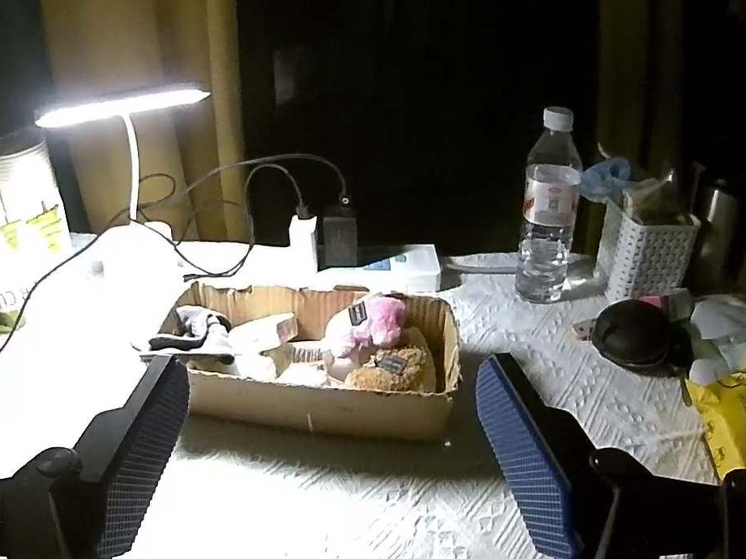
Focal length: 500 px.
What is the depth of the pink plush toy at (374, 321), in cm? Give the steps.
Physical size ≈ 7.6 cm
Edge pixels: (324, 334), (405, 314)
Size in the image = √((405 - 324)² + (334 - 314)²) = 83 px
Distance from the camera = focal length × physical size / size in the image = 500 × 7.6 / 83 = 45.8 cm
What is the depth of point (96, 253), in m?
0.674
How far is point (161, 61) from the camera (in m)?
0.670
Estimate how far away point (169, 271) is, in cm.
59.8
